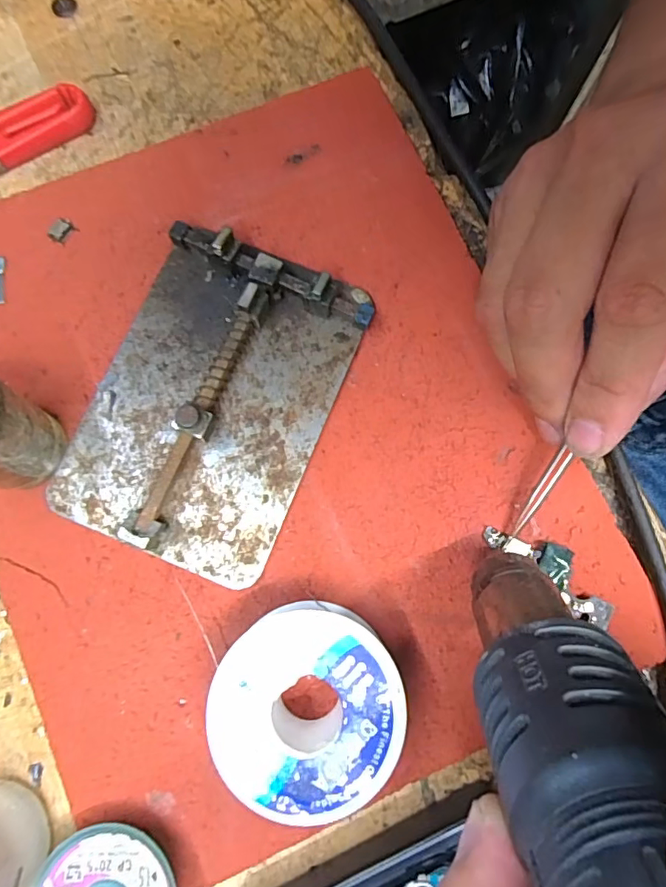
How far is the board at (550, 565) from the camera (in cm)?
18.0
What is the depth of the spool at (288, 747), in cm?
15.8
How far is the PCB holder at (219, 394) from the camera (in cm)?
18.2
